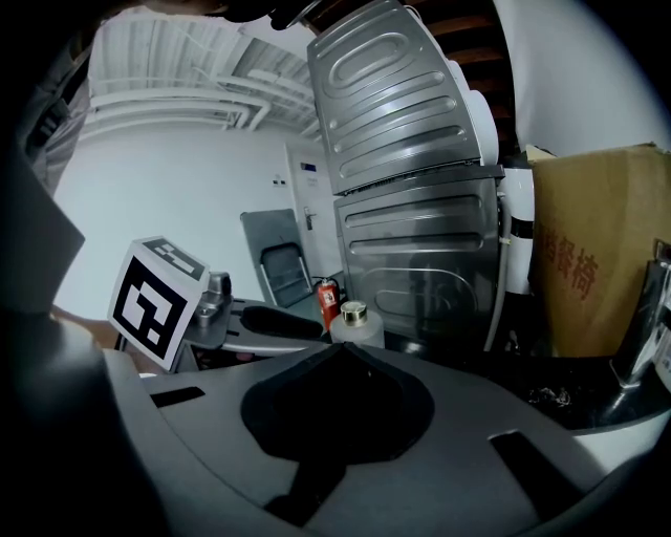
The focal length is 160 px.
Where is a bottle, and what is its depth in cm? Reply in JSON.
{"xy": [358, 325], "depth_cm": 16.9}
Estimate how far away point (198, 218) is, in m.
1.154
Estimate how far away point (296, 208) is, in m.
2.019
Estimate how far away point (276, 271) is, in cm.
162.9
